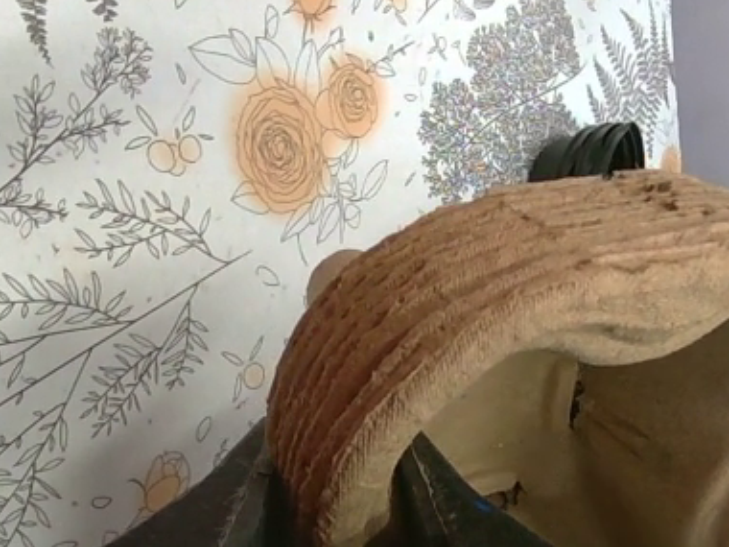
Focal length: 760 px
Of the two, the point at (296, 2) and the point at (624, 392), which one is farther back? The point at (296, 2).
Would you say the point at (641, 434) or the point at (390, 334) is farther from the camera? The point at (641, 434).
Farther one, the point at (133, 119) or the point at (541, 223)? The point at (133, 119).
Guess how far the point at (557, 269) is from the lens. 9.7 cm.
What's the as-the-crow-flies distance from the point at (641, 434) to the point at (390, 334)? 8.6 cm.
